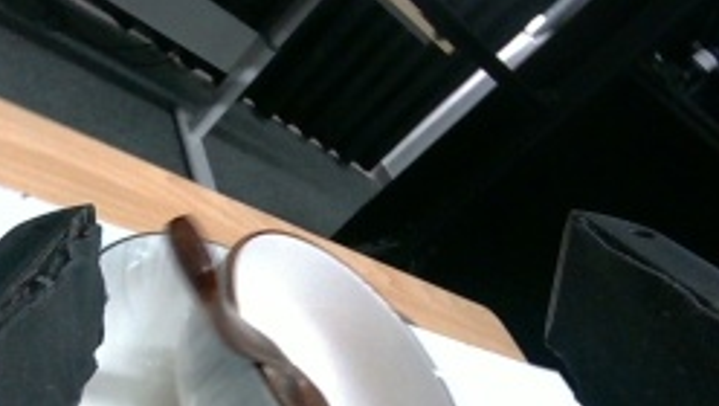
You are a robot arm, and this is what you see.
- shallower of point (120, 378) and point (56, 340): point (56, 340)
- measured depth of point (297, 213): 6.7 feet
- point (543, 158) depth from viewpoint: 5.2 feet
